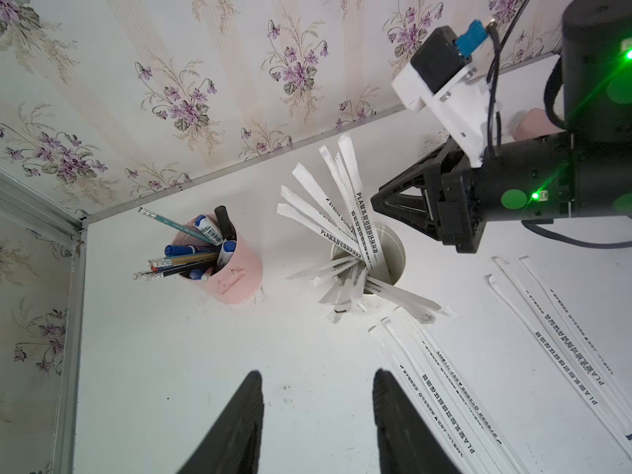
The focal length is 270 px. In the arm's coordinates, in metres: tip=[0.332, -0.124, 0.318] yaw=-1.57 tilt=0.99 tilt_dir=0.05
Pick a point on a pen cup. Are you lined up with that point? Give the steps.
Pen cup: pixel (232, 283)
Spot straight below the gripper: (342, 392)
Gap right in the image ≈ -0.145 m
Gap up in the image ≈ 0.123 m
Image right, in the arm's axes = (cos(yaw), sin(yaw)) = (cos(-1.57), sin(-1.57)) = (0.001, -1.000)
Image up, in the arm's axes = (-sin(yaw), cos(yaw)) = (1.000, 0.001)
Move = gap right * image right + gap up * image up = -0.145 * (0.001, -1.000) + 0.123 * (1.000, 0.001) = (0.123, 0.145) m
New position = tip + move = (0.332, -0.124) + (0.123, 0.145) = (0.455, 0.021) m
Length of the move = sqrt(0.123^2 + 0.145^2) = 0.190 m
Lined up (within 0.02 m)? 0.190 >= 0.02, so no
